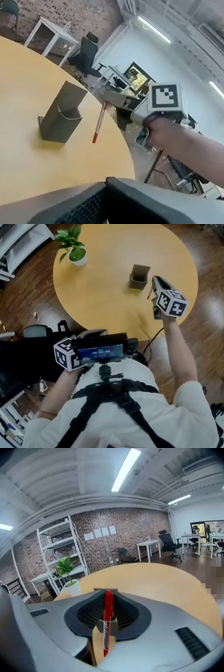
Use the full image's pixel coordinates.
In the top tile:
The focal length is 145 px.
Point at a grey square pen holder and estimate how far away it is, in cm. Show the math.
Location: (61, 115)
Opposite edges: (50, 105), (78, 124)
Size in pixels = √((78 - 50)² + (124 - 105)²) = 34 px
True size ≈ 9.1 cm
Depth = focal length × true size / size in pixels = 145 × 9.1 / 34 = 38.8 cm
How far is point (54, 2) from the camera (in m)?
2.210
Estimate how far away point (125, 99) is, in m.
0.334
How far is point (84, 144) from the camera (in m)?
0.495
